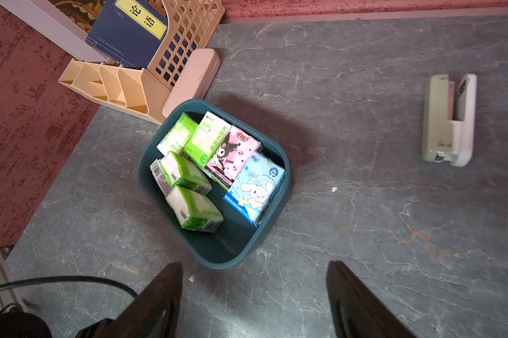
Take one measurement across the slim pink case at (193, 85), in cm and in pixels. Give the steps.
True span ≈ 7.0 cm
Endpoints: (178, 77), (206, 92)
Apparent span = √((206 − 178)² + (92 − 77)²) = 32 px
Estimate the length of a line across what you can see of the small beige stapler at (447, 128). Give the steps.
True span ≈ 9.4 cm
Endpoints: (446, 161), (451, 80)
Apparent span = √((451 − 446)² + (161 − 80)²) = 81 px
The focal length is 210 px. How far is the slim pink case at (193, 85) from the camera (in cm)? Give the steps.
Distance from the camera = focal length × true span / apparent span = 210 × 7.0 / 32 = 45.9 cm
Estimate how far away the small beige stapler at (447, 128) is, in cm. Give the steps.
Distance from the camera = focal length × true span / apparent span = 210 × 9.4 / 81 = 24.4 cm
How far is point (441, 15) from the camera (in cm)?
31.0
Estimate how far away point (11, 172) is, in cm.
52.9
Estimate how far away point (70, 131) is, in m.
0.61
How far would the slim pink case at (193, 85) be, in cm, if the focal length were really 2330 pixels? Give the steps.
Distance from the camera = focal length × true span / apparent span = 2330 × 7.0 / 32 = 509.7 cm
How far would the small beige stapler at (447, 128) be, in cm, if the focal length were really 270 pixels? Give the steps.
Distance from the camera = focal length × true span / apparent span = 270 × 9.4 / 81 = 31.3 cm
